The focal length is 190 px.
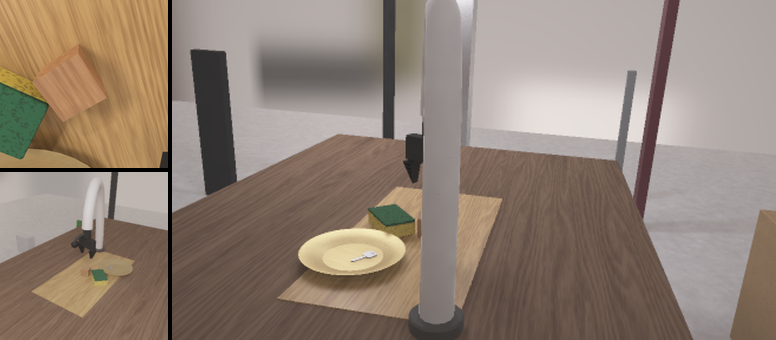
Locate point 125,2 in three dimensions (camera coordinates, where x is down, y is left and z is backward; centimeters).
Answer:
(-7.6, -3.9, -17.9)

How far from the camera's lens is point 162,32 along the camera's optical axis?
190 millimetres

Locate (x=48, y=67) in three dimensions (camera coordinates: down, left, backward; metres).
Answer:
(-0.015, 0.032, -0.174)

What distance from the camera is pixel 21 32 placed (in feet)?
0.617

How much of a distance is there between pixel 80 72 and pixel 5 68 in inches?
3.63

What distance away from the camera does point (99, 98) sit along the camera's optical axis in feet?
0.541

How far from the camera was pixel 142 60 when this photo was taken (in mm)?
200

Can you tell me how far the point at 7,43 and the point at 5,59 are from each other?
17mm

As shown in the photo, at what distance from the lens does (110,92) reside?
213mm

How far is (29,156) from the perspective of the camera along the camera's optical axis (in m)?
0.225

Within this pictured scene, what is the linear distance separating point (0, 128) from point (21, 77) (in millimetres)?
54

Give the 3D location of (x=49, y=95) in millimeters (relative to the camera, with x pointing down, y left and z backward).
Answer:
(10, 29, -163)

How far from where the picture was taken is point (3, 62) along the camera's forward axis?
0.199 metres

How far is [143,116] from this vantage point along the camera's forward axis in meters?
0.224

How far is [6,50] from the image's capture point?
194mm

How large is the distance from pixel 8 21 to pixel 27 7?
23mm
